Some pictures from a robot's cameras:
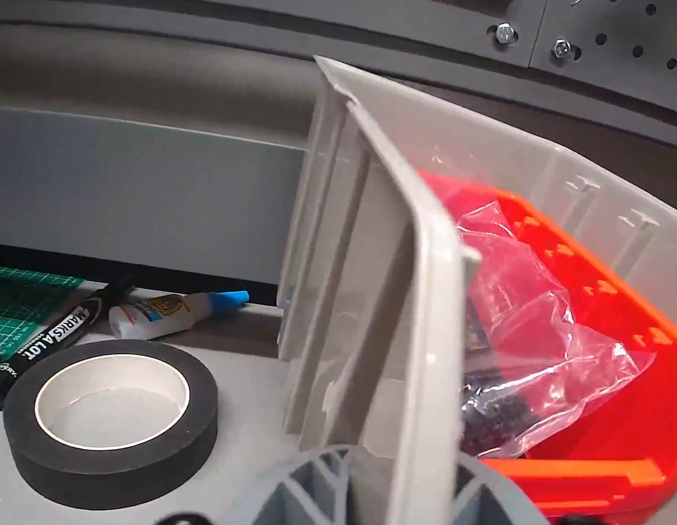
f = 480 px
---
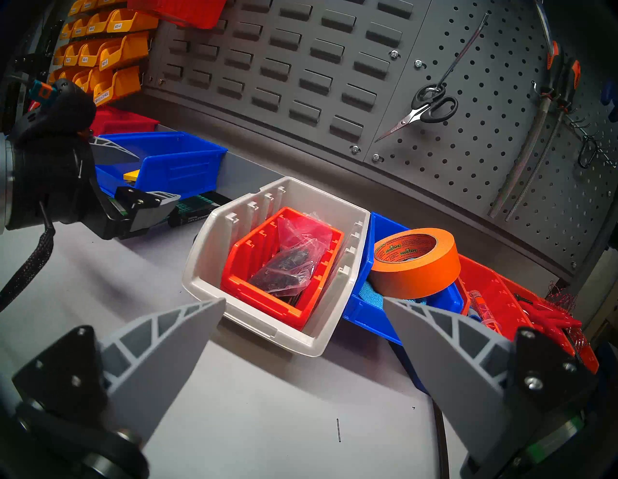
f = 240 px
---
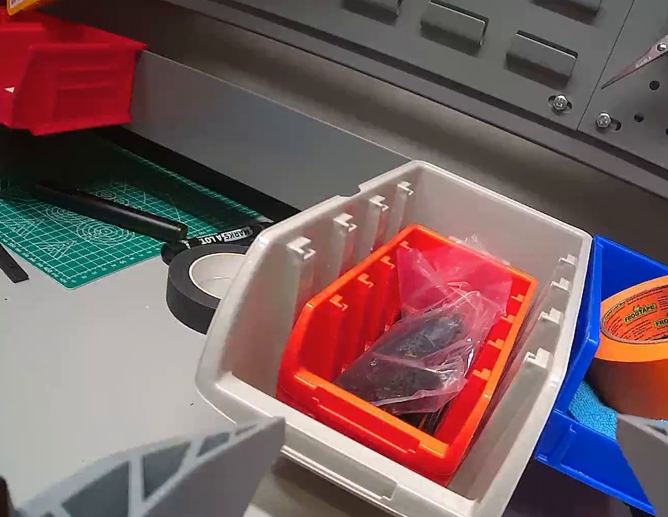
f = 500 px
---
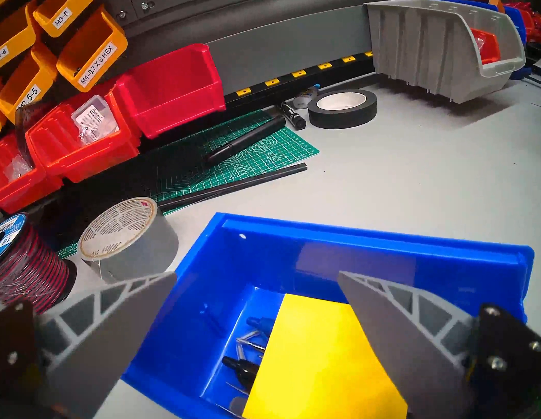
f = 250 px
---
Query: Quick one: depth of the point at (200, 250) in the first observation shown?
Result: 284 mm
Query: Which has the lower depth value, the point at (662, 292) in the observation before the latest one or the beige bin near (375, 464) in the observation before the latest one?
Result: the beige bin near (375, 464) in the observation before the latest one
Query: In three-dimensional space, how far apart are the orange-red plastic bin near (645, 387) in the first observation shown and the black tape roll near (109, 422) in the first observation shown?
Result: 255 mm
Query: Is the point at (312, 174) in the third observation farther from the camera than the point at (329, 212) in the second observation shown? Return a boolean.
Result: true
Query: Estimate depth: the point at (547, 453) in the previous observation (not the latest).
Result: 211 mm
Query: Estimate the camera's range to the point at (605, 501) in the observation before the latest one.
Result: 316 mm
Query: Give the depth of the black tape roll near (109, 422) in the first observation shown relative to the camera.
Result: 250 mm
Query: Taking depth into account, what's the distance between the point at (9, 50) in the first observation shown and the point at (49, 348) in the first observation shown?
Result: 185 mm
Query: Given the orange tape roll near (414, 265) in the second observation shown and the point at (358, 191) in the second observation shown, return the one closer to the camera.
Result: the orange tape roll near (414, 265) in the second observation shown
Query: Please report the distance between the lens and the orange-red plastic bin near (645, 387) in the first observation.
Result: 149 mm
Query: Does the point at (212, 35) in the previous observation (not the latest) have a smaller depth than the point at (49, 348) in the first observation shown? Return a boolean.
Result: false
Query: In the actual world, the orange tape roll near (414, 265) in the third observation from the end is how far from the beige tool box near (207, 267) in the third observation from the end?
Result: 212 mm
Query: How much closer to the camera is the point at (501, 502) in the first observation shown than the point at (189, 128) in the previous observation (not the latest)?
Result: 412 mm
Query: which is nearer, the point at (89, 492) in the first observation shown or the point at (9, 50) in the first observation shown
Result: the point at (89, 492) in the first observation shown
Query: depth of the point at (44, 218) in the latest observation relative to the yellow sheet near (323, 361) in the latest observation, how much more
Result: 205 mm
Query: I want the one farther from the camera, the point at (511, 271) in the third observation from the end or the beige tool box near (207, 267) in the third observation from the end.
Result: the point at (511, 271) in the third observation from the end
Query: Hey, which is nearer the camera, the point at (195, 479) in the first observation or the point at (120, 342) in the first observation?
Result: the point at (195, 479) in the first observation
